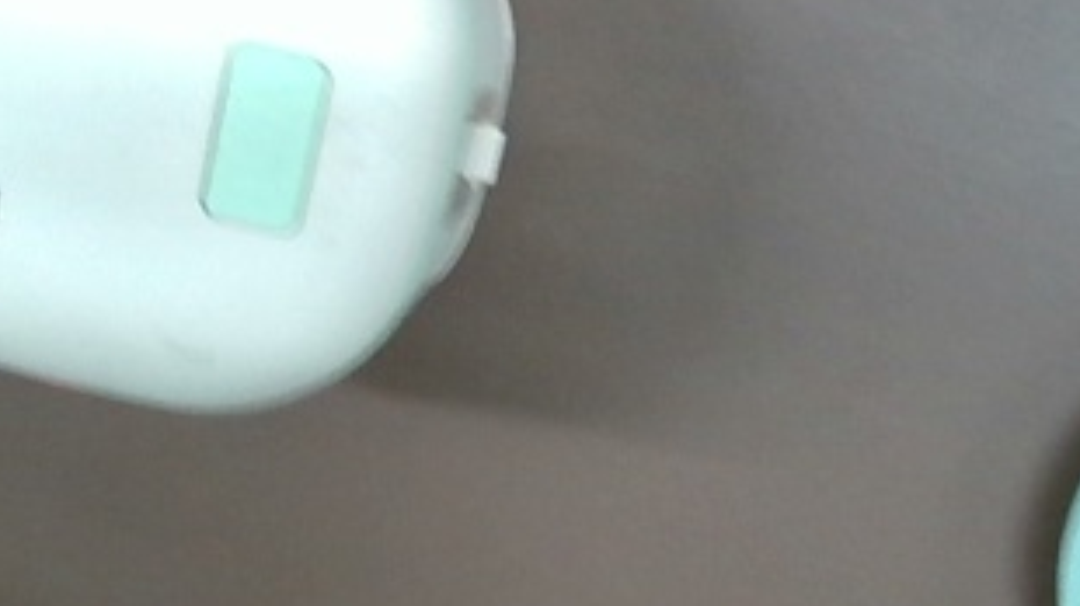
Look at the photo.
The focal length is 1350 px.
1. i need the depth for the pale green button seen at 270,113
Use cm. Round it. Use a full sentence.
Seen from the camera, the pale green button seen at 270,113 lies at a depth of 33 cm.
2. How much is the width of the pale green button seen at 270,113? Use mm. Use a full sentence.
The real-world width of the pale green button seen at 270,113 is close to 26 mm.
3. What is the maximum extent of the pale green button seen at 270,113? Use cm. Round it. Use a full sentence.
The longest side of the pale green button seen at 270,113 is approximately 4 cm.
